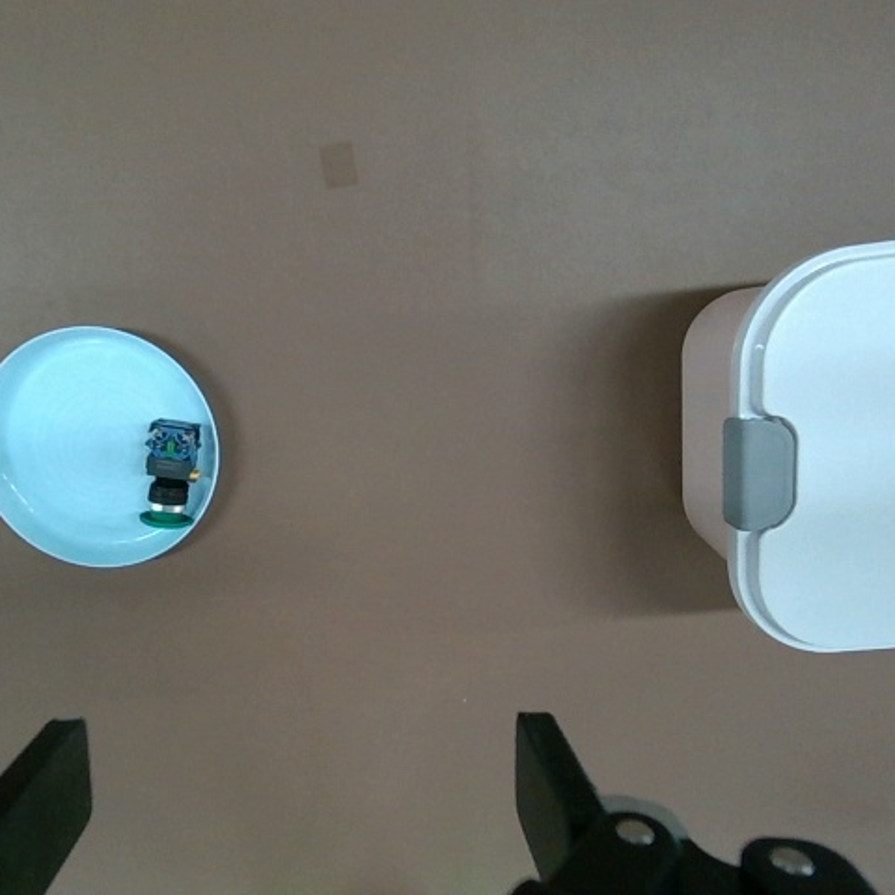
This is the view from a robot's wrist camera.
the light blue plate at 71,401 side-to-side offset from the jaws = 204 mm to the left
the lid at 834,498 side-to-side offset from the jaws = 280 mm to the right
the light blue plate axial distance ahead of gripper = 390 mm
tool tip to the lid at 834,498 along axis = 241 mm
